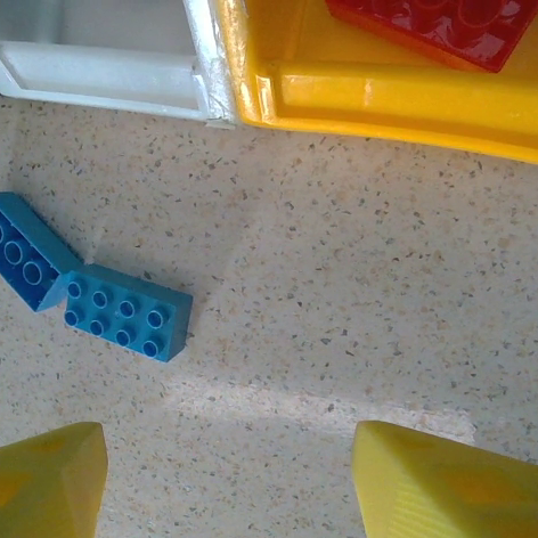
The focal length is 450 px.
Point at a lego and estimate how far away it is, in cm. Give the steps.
Location: (143, 316)
Edge pixels: (67, 292), (185, 331)
Span in pixels = sqrt((185 - 67)^2 + (331 - 292)^2) = 124 px
Physical span ≈ 6.4 cm
Depth = focal length * physical span / span in pixels = 450 * 6.4 / 124 = 23.2 cm
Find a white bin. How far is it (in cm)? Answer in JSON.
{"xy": [140, 56], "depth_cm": 16.7}
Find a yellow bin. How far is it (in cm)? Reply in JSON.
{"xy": [309, 73], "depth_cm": 14.6}
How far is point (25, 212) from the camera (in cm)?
24.7
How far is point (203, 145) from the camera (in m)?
0.211
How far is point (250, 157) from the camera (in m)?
0.204
